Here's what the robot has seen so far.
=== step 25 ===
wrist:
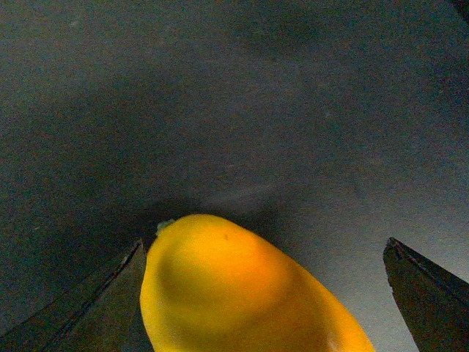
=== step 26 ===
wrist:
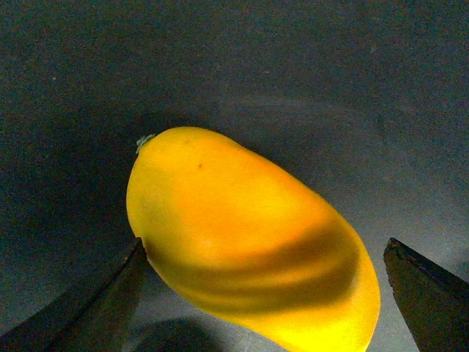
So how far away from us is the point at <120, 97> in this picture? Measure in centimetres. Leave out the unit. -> 13.3
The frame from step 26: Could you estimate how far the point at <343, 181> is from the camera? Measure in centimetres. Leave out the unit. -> 15.5
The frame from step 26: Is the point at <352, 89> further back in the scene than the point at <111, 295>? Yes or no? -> Yes
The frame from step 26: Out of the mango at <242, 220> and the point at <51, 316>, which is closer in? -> point at <51, 316>
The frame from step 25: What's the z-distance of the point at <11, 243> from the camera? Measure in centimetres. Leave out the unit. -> 13.7
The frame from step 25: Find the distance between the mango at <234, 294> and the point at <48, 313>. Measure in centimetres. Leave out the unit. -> 5.2
